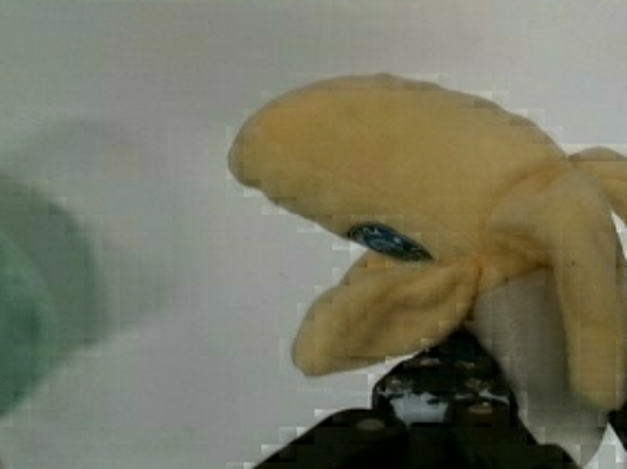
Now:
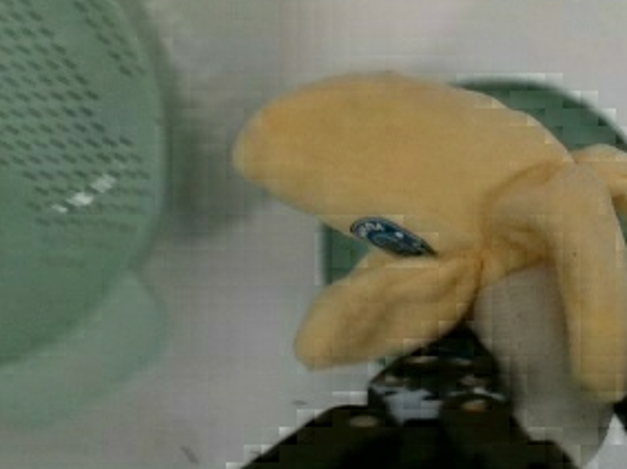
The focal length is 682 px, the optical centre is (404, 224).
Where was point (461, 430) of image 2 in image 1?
on the gripper
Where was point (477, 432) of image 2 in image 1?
on the gripper
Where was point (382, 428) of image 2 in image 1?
on the gripper
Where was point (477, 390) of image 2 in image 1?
on the gripper
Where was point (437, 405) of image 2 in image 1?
on the gripper
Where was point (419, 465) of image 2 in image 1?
on the gripper
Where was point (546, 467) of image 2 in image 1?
on the gripper
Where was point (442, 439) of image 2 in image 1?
on the gripper
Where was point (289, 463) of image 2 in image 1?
on the gripper
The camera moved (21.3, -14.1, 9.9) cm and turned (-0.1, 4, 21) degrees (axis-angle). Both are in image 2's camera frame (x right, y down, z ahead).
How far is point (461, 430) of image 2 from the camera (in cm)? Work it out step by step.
Match in image 1: it moves with the camera, so can't triangulate
Depth by eye ~ 10.5 cm
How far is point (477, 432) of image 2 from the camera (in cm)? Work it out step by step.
Match in image 1: it moves with the camera, so can't triangulate
Depth by eye ~ 10.4 cm
